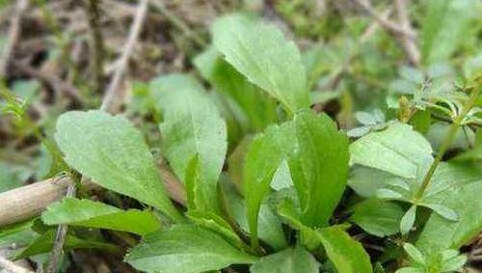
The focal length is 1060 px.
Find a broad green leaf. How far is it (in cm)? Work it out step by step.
Position in the image: (192, 135)
Edge pixels: (174, 74), (214, 210)
Size in pixels = √((214 - 174)² + (210 - 74)²) = 142 px
Real size ≈ 5.6 cm
Distance = focal length × real size / size in pixels = 1060 × 5.6 / 142 = 41.8 cm
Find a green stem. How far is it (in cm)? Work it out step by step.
Position in the image: (447, 142)
Edge pixels: (415, 199), (478, 87)
Size in pixels = √((478 - 415)² + (199 - 87)²) = 129 px
Real size ≈ 4.4 cm
Distance = focal length × real size / size in pixels = 1060 × 4.4 / 129 = 36.2 cm
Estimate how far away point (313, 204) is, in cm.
37.6
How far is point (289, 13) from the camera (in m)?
0.62
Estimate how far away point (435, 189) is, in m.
0.38
